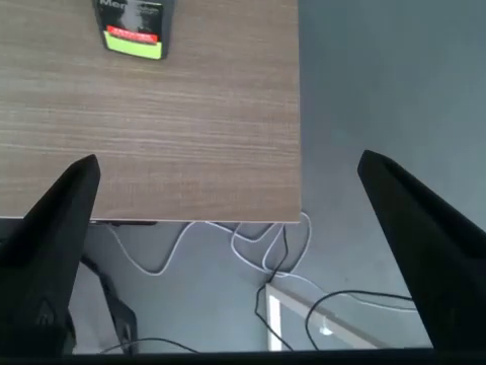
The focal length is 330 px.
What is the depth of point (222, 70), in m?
0.364
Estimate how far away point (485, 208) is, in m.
1.373
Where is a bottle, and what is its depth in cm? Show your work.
Pixel: (135, 20)
Endpoints: (100, 29), (170, 29)
Span in pixels = 170 - 100 = 70 px
Actual span ~ 6.1 cm
Depth = focal length * actual span / span in pixels = 330 * 6.1 / 70 = 28.8 cm
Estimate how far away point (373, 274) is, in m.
1.204
